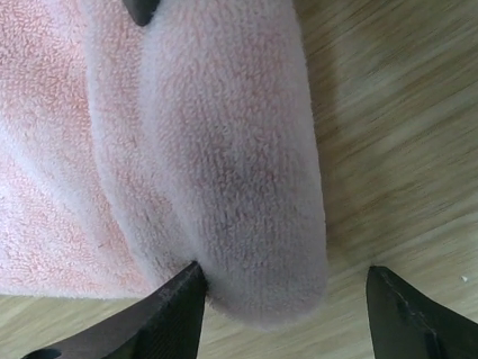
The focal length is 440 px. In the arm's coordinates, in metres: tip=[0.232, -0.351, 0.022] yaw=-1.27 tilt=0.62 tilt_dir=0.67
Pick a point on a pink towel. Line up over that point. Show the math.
Pink towel: at (115, 152)
Spot straight below the gripper: (290, 277)
Gap right in the image ≈ -0.047 m
Gap up in the image ≈ 0.043 m
Image right, in the arm's axes = (cos(yaw), sin(yaw)) = (cos(-1.27), sin(-1.27)) = (0.296, -0.955)
Image up, in the arm's axes = (-sin(yaw), cos(yaw)) = (0.955, 0.296)
Move = gap right × image right + gap up × image up = -0.047 × (0.296, -0.955) + 0.043 × (0.955, 0.296) = (0.027, 0.058) m
Target = tip + move = (0.232, -0.351) + (0.027, 0.058) = (0.259, -0.293) m
Distance to move = √(0.027² + 0.058²) = 0.064 m
Lined up before moving (within 0.02 m)? 0.064 ≥ 0.02, so no
